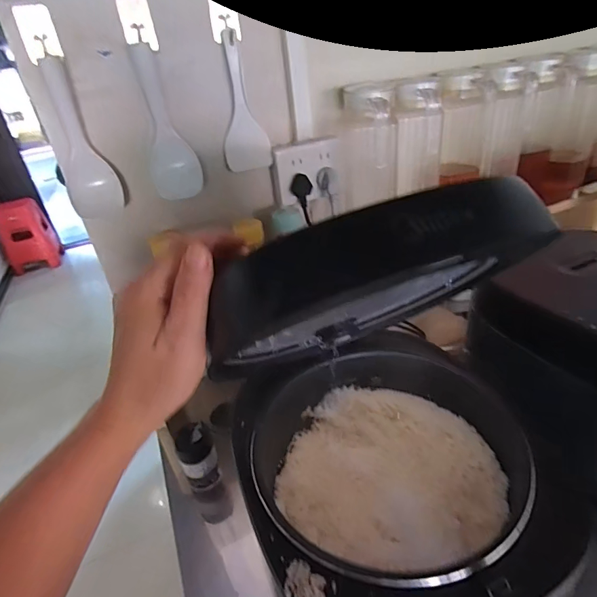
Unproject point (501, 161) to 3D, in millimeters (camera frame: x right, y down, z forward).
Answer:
(356, -241, 721)

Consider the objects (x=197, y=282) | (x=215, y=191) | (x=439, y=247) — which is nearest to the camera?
(x=439, y=247)

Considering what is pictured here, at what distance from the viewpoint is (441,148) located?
0.673 metres

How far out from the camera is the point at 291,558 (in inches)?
11.37

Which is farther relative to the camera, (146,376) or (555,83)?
(555,83)

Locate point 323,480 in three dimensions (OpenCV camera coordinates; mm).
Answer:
(26, 191, 430)

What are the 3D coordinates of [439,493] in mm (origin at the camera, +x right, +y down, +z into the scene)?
(133, 183, 384)

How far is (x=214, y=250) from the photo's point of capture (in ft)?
0.832

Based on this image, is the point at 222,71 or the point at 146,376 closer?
the point at 146,376

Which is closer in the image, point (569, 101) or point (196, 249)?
point (196, 249)

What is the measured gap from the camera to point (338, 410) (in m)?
0.460

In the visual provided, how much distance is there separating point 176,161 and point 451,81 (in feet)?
1.462

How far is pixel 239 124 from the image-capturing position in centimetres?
59.4

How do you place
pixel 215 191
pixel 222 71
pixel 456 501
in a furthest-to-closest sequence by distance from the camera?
pixel 215 191
pixel 222 71
pixel 456 501

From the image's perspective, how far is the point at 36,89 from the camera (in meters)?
0.490

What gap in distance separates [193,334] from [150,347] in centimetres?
2.4

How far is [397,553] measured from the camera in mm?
337

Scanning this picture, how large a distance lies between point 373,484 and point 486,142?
23.16 inches

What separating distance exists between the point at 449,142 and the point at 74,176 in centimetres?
57.8

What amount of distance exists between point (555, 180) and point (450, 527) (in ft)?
2.344

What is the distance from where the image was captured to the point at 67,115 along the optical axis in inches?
19.98

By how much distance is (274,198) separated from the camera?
2.208 feet

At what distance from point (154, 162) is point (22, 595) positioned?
1.623 feet
